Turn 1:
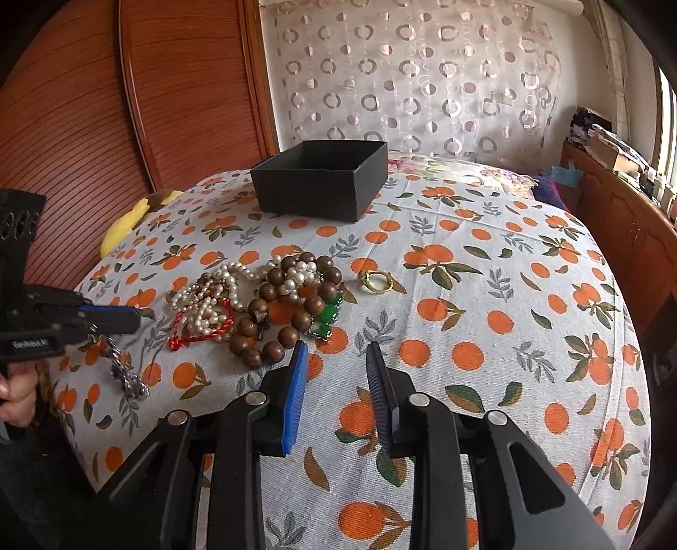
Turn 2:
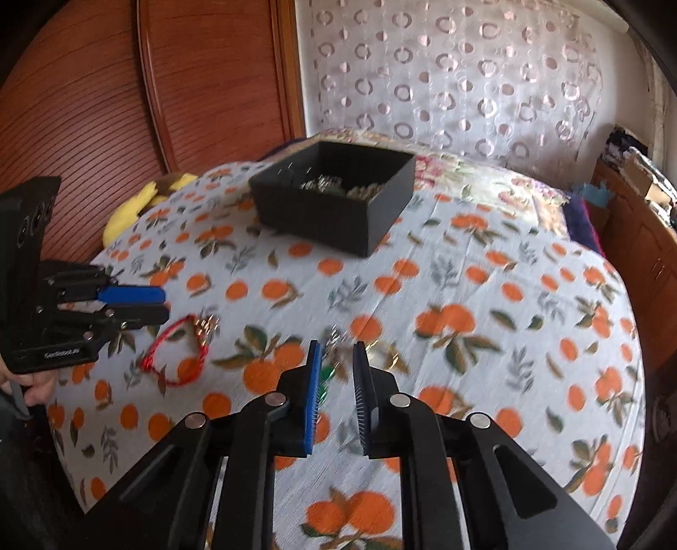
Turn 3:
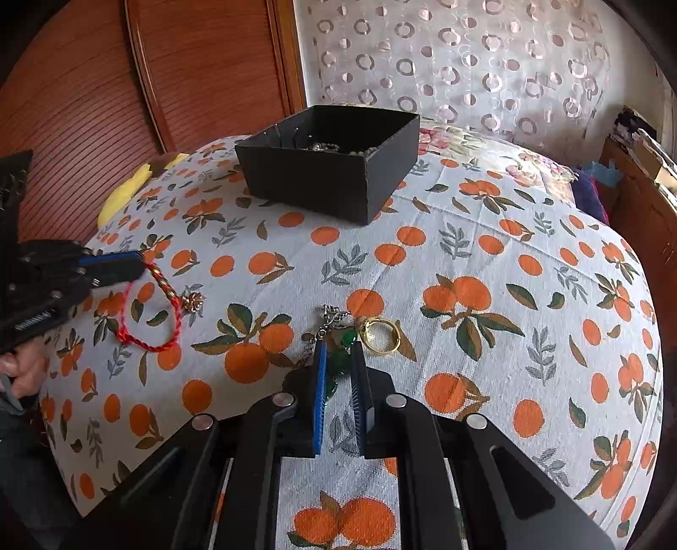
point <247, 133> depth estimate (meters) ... 0.992
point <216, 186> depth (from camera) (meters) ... 0.266
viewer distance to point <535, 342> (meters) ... 0.119
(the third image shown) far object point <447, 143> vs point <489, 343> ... point <447, 143>
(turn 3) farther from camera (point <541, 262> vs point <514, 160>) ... point <514, 160>
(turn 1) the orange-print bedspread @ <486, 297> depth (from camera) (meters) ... 0.174
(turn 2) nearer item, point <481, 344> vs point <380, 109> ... point <481, 344>
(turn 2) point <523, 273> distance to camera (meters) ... 0.196
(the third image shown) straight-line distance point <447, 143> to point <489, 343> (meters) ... 1.054
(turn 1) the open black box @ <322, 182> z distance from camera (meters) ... 0.241
